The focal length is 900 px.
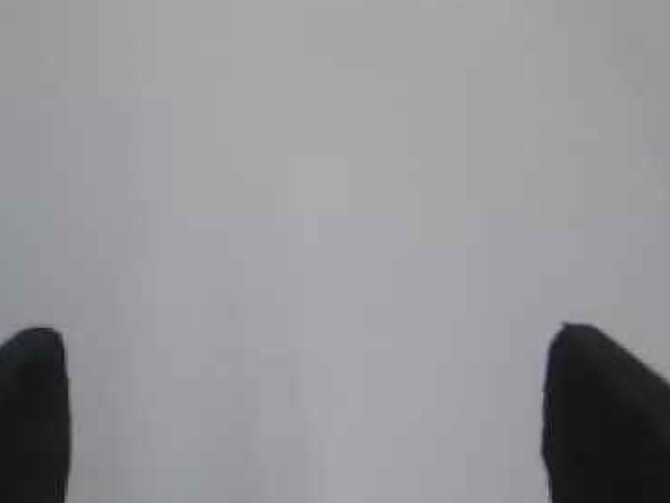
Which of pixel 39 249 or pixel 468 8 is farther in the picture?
pixel 468 8

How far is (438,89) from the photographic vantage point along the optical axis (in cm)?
46.8

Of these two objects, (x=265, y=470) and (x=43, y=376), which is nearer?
(x=43, y=376)

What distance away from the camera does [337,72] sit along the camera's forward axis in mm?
470

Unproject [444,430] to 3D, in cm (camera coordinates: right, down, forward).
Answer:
(4.2, 6.9, 36.6)

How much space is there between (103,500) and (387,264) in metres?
0.152

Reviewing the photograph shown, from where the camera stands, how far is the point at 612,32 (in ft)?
1.632

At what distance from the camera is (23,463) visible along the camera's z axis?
0.339 feet

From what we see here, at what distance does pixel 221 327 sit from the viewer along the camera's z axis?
38.4cm

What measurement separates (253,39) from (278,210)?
11.5 centimetres

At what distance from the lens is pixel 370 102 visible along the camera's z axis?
461 mm

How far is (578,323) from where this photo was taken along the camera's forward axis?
0.397 m

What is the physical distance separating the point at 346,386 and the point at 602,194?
159 millimetres

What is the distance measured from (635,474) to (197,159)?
0.356 meters

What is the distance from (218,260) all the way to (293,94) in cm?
10.7

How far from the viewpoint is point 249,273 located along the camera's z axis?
1.311ft

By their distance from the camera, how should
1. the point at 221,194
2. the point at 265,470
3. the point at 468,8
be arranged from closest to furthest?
the point at 265,470
the point at 221,194
the point at 468,8

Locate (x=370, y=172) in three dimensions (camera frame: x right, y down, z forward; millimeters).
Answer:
(17, -38, 435)

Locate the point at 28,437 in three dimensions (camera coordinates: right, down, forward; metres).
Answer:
(-0.035, 0.021, 0.105)

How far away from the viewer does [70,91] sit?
451mm

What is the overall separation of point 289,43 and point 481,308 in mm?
181

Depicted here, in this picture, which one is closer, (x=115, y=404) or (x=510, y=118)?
(x=115, y=404)

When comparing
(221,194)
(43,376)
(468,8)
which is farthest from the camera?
(468,8)
